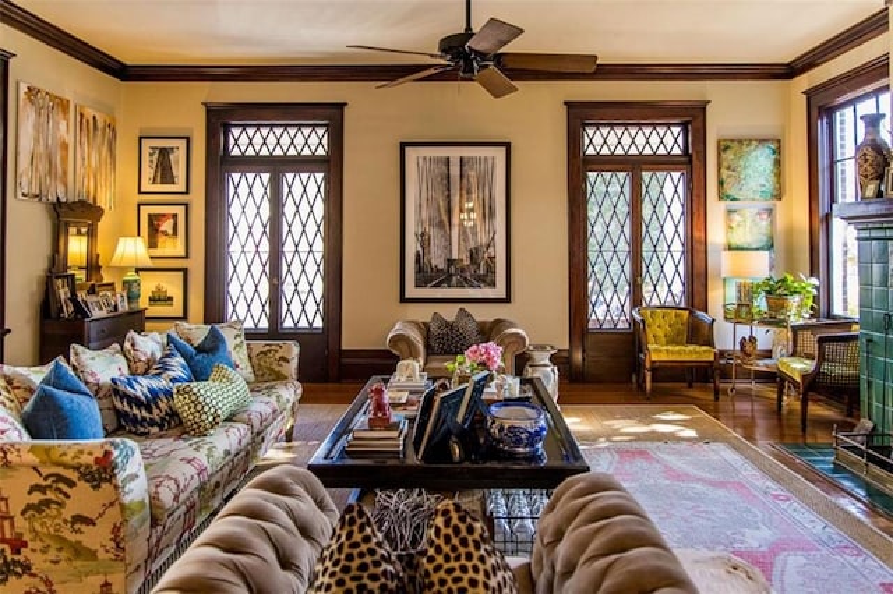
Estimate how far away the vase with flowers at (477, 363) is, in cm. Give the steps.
Endpoints: (447, 370), (503, 351)
Real size: about 32.5 cm
Apparent size = sqrt((503 - 447)^2 + (370 - 351)^2) = 59 px
Focal length: about 590 px
Depth = focal length * real size / apparent size = 590 * 32.5 / 59 = 325.0 cm
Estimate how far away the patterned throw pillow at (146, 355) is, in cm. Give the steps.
Endpoints: (144, 332), (144, 374)
Real size: about 23.2 cm
Apparent size = 374 - 332 = 42 px
Depth = focal length * real size / apparent size = 590 * 23.2 / 42 = 325.9 cm
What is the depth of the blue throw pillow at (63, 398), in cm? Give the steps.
Endpoints: (21, 414), (101, 414)
Real size: about 29.7 cm
Apparent size = 101 - 21 = 80 px
Depth = focal length * real size / apparent size = 590 * 29.7 / 80 = 219.0 cm
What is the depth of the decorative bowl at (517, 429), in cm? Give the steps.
Endpoints: (488, 428), (547, 428)
Real size: about 23.3 cm
Apparent size = 547 - 488 = 59 px
Depth = focal length * real size / apparent size = 590 * 23.3 / 59 = 233.0 cm
